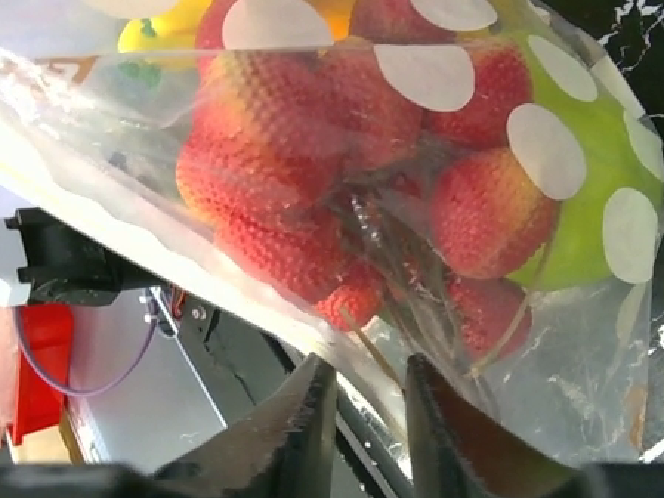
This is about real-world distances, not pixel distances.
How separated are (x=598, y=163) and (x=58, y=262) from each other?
454 millimetres

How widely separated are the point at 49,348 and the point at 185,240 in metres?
0.891

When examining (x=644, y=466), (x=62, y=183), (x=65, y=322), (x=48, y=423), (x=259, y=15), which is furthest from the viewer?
(x=48, y=423)

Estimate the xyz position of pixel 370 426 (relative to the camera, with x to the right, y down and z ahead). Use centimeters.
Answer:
(2.8, 12.7, 40.8)

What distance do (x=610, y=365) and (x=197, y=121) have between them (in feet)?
0.487

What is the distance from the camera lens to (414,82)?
0.153 m

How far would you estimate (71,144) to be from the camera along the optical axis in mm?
125

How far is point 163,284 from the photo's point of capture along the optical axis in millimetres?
600

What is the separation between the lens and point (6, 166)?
123mm

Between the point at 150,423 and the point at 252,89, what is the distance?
667mm

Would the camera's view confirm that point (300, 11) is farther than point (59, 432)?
No

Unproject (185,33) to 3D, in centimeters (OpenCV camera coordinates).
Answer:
(-3.5, -5.1, 14.4)

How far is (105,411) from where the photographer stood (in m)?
0.847

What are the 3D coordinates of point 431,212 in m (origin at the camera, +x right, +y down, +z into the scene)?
(0.026, -0.009, 0.150)

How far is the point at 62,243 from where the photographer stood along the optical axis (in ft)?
1.672

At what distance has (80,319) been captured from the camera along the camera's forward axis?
2.905 ft

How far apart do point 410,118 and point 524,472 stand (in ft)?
0.332

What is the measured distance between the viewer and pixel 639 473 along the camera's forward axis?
0.032m

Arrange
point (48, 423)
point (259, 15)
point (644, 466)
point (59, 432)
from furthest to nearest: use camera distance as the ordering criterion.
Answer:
point (59, 432) → point (48, 423) → point (259, 15) → point (644, 466)

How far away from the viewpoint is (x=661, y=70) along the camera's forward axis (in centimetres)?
24.1

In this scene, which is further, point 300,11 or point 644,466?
point 300,11

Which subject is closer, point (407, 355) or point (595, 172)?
point (407, 355)

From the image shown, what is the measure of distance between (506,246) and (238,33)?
87mm
